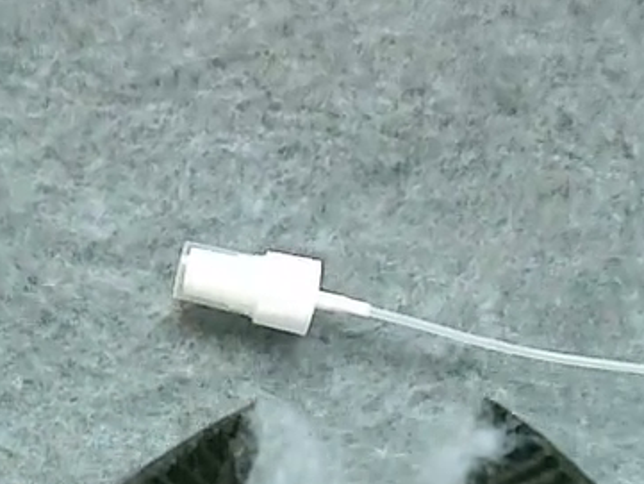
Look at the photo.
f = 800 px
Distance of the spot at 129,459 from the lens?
approx. 9.5 inches
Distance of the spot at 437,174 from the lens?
approx. 10.8 inches
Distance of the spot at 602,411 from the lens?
approx. 10.8 inches
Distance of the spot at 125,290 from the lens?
approx. 9.8 inches
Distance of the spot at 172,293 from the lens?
approx. 9.9 inches
